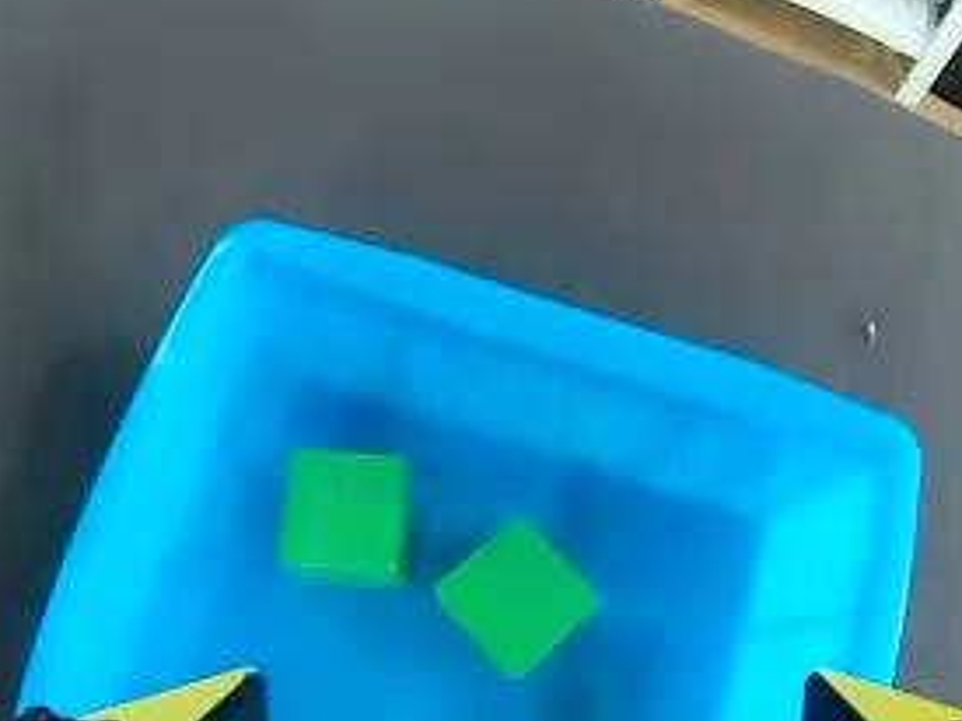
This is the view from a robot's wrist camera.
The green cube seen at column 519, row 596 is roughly 0.027 m across.
